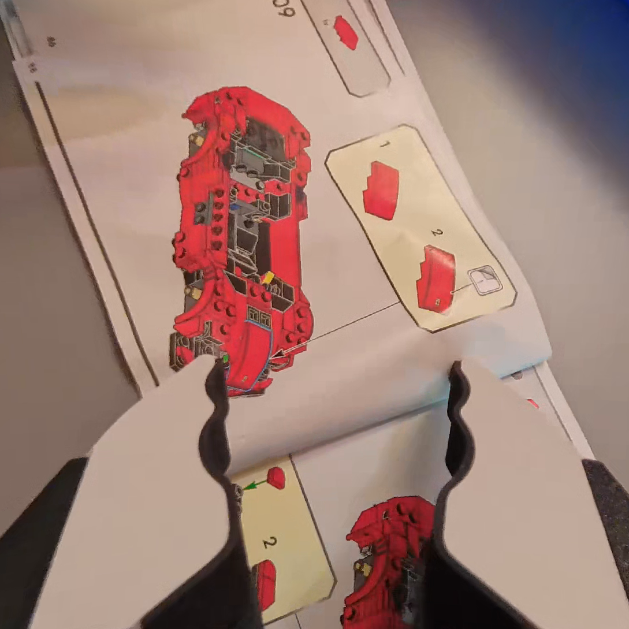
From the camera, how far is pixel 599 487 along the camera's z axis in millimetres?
77

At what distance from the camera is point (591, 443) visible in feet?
0.451

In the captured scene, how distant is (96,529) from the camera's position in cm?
7.3

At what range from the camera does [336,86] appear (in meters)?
0.188

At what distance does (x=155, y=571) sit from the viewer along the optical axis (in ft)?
0.213

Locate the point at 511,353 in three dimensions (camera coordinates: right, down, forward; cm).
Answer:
(6.5, 1.4, 14.8)

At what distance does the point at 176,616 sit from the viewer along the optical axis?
0.060 metres

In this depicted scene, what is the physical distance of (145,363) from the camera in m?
0.149

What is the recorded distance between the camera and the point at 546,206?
17.0 cm

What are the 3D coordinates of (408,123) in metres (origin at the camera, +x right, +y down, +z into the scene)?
(0.035, -0.066, 0.183)

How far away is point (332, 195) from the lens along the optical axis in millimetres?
170

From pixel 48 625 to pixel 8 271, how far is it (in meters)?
0.133

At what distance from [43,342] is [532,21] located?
0.708ft

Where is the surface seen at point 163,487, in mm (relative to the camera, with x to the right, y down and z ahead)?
(-27, 32, 81)
